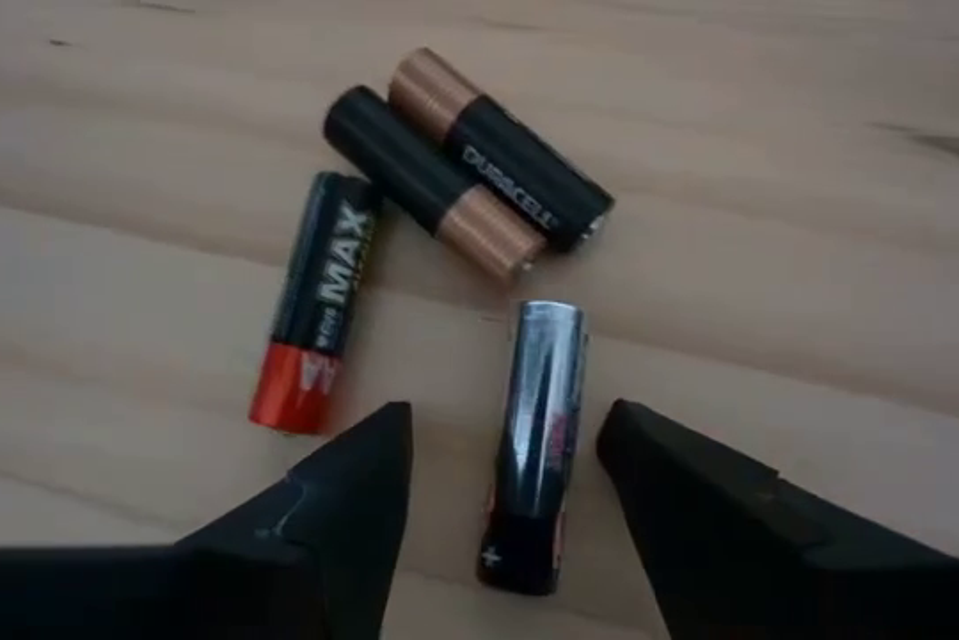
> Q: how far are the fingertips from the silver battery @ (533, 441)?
0.3 inches.
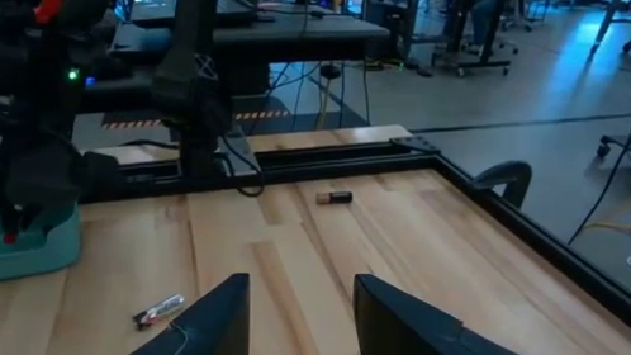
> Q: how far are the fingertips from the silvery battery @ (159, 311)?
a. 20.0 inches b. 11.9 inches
b. 11.9 inches
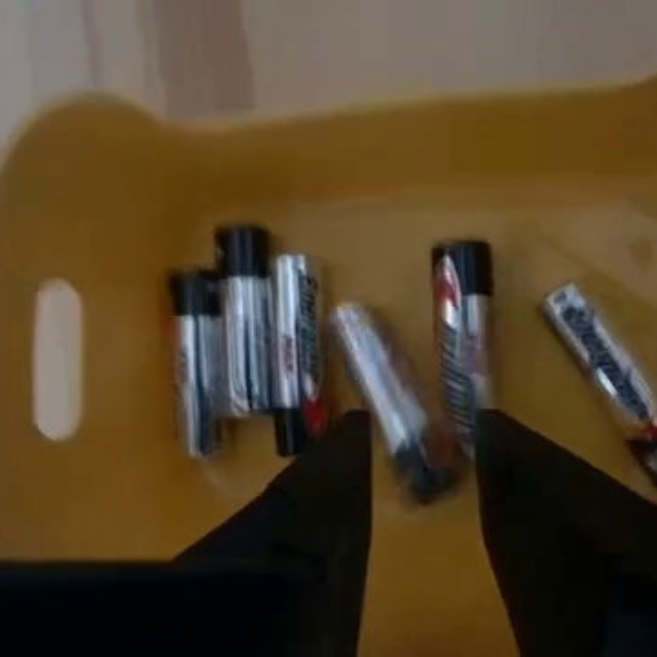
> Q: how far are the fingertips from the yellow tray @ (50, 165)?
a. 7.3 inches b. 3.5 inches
b. 3.5 inches
